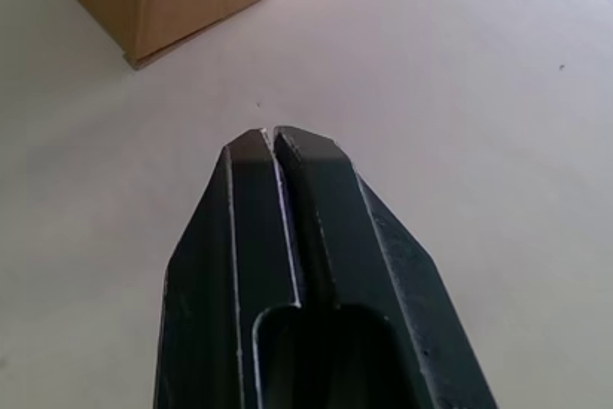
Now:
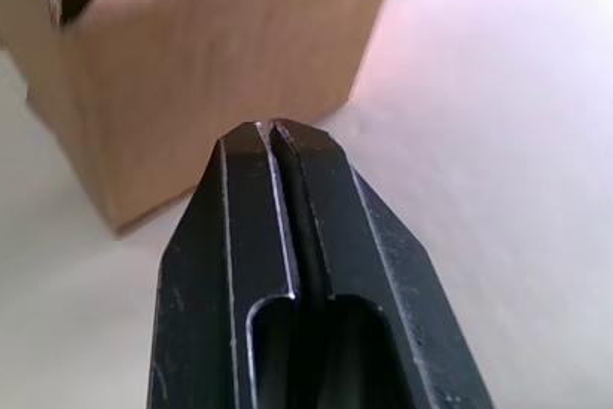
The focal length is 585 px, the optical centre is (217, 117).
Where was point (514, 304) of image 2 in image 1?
hidden
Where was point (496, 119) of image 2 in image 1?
[339, 93]
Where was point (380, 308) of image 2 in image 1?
on the gripper
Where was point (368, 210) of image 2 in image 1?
on the gripper
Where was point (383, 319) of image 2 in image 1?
on the gripper
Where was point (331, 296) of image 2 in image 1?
on the gripper
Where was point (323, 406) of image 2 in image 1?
on the gripper
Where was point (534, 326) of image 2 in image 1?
hidden
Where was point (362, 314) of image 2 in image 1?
on the gripper
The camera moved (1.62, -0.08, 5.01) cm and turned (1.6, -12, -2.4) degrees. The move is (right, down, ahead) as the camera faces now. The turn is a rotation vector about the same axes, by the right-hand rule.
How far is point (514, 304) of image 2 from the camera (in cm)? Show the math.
In image 1: hidden, so can't triangulate
Depth by eye ≈ 12.1 cm
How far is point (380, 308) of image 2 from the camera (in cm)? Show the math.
In image 1: it moves with the camera, so can't triangulate
Depth by eye ≈ 5.7 cm
